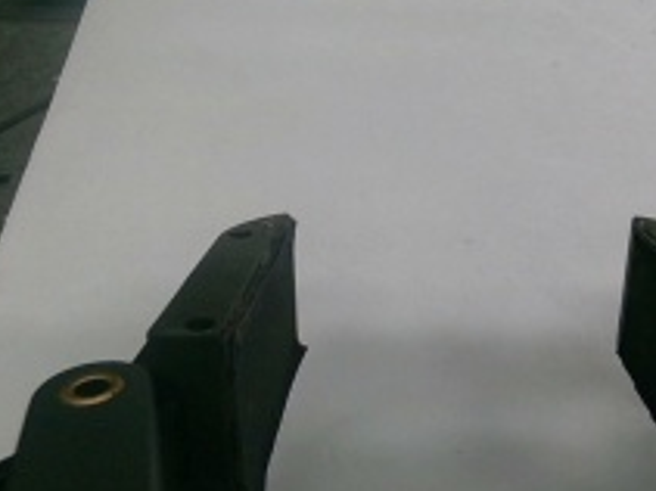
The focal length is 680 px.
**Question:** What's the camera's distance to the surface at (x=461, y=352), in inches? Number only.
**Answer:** 5.0

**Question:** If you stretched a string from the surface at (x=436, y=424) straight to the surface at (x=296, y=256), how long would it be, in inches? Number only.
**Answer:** 1.8

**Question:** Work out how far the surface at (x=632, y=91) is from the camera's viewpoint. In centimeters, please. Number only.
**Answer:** 17.2

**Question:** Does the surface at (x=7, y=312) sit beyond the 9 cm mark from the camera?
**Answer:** yes

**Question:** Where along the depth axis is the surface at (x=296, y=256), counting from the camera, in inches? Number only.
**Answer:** 5.5

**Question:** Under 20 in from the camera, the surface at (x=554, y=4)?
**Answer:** yes

